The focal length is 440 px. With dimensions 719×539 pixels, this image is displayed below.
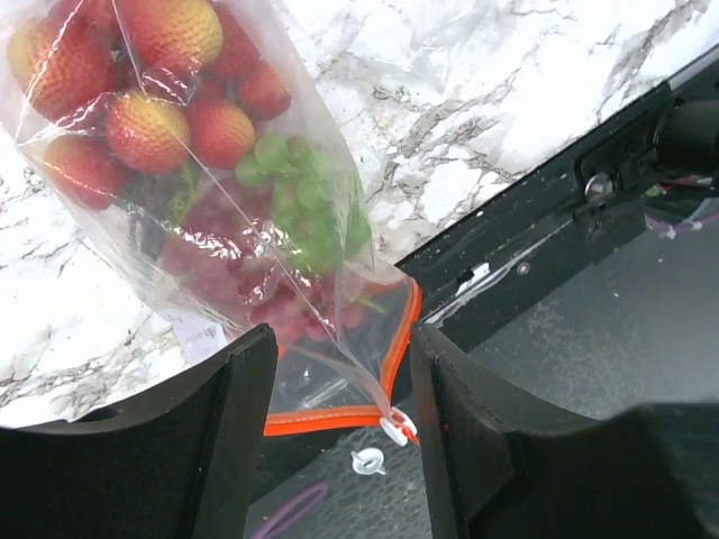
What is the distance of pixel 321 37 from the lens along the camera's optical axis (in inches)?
11.43

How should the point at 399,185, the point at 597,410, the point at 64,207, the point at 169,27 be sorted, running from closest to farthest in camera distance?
1. the point at 169,27
2. the point at 64,207
3. the point at 399,185
4. the point at 597,410

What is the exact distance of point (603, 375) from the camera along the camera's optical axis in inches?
20.17

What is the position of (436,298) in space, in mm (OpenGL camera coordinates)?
(66, -20, -399)

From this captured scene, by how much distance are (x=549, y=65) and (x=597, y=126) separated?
79 mm

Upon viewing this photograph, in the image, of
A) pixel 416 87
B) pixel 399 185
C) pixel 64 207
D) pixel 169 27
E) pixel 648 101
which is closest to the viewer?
pixel 169 27

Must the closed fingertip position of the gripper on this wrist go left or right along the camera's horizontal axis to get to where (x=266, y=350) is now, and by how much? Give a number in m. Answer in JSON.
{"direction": "left", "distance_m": 0.021}

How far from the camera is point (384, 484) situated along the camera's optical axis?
0.471 metres

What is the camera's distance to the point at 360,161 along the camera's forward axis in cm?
33.0

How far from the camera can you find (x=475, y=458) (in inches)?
2.59

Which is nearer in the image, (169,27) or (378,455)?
(169,27)

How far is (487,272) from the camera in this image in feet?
1.326

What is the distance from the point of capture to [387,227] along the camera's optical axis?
35.8 centimetres

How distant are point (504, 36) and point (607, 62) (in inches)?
3.99

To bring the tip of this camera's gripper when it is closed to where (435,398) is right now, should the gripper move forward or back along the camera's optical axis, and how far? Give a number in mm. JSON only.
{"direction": "back", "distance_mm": 49}

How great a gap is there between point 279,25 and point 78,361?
278mm

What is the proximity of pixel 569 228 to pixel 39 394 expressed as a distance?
1.518 feet

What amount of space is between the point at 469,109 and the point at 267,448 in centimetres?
34.0

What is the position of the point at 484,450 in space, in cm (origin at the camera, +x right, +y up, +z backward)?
(1.7, -2.4, -6.1)

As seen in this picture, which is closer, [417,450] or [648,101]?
[648,101]

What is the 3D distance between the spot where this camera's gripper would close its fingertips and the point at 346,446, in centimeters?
32.0

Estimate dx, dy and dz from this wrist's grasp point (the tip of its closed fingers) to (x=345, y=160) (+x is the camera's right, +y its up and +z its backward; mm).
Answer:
(-6, 104, -177)

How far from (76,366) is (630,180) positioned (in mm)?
494

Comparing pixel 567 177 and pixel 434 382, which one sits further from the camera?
pixel 567 177

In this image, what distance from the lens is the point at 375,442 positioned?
442 millimetres

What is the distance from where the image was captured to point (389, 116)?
0.324 metres

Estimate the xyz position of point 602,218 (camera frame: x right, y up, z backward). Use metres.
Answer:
(0.228, 0.055, -0.418)
